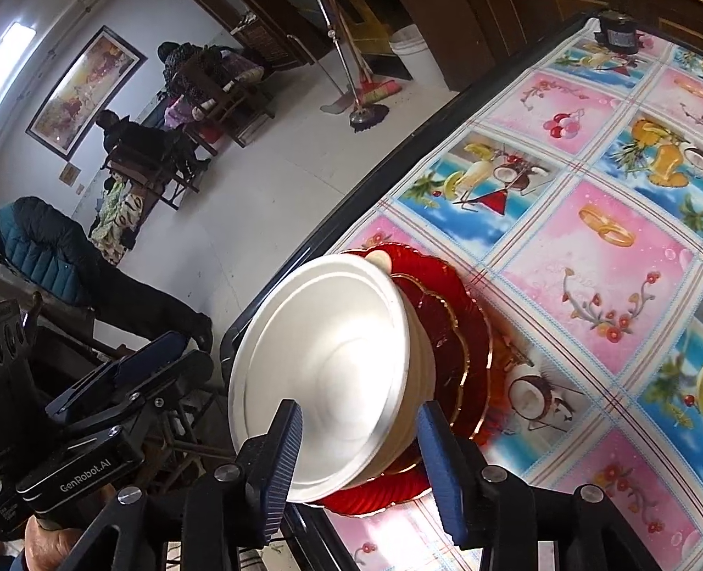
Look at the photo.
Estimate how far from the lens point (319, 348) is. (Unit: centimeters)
Approx. 24.3 centimeters.
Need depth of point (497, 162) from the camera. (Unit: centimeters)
Approx. 30.1 centimeters.
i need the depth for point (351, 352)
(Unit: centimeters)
Approx. 22.9 centimeters.
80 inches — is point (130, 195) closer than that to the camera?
No.
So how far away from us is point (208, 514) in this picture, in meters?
Approx. 0.058 meters.
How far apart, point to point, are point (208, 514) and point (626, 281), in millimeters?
Approx. 276 millimeters.
